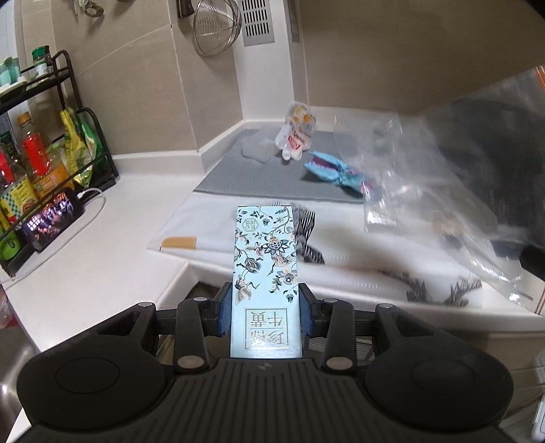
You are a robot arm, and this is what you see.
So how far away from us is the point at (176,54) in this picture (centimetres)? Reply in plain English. Around 37.4 centimeters.
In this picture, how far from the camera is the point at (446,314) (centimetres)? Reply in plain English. Close to 23.0 centimeters.
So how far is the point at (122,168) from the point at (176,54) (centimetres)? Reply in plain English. About 35.4 centimeters.
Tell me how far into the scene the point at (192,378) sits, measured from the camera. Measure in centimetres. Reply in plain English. Maybe 5.4 centimeters.
